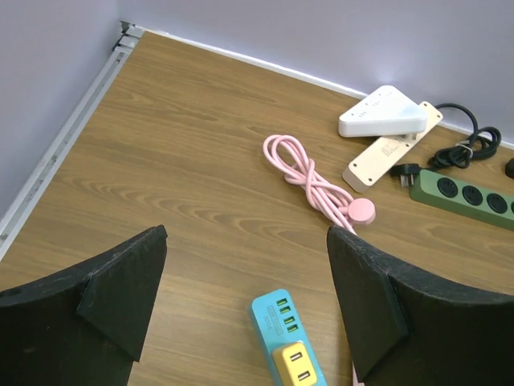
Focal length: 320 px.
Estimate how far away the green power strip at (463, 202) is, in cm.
52.6
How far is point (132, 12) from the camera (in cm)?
55.6
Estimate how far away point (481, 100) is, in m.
0.566
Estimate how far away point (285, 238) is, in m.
0.438
